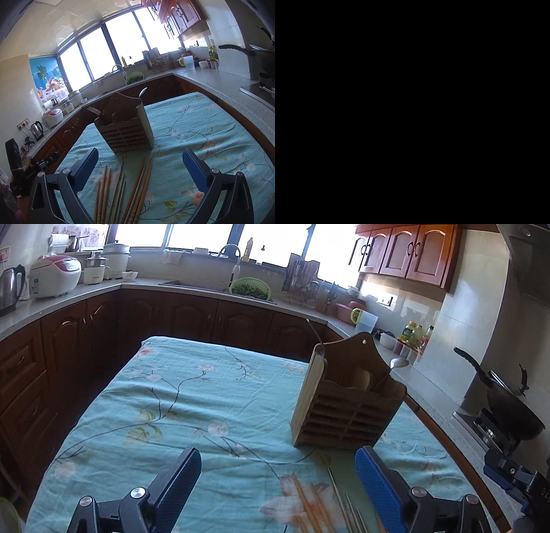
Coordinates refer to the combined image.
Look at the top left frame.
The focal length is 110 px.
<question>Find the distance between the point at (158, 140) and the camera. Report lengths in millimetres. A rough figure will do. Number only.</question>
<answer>316</answer>
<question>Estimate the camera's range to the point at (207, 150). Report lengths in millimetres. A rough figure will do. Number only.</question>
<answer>205</answer>
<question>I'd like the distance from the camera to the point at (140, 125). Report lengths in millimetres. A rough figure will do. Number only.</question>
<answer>258</answer>
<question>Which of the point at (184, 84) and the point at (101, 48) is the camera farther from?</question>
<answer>point at (101, 48)</answer>
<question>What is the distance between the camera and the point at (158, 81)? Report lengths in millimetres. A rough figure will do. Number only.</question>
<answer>1170</answer>
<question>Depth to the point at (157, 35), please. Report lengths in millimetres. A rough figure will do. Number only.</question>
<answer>1399</answer>
